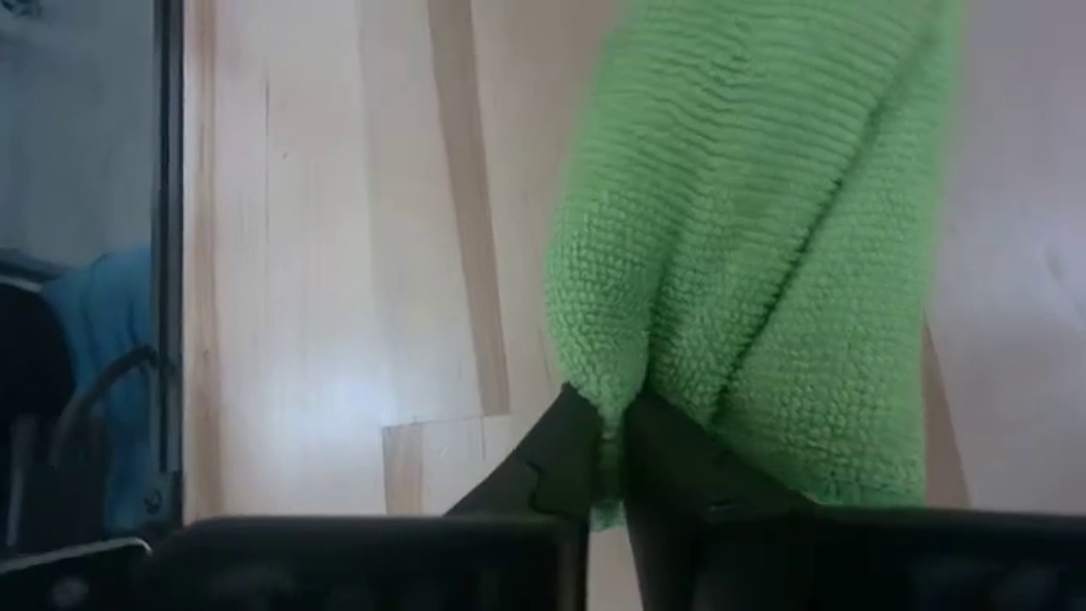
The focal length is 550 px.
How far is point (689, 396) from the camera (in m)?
0.103
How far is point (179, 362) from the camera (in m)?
0.208
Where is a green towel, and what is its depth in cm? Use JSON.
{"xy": [740, 255], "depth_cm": 10.3}
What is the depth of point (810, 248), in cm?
10.1
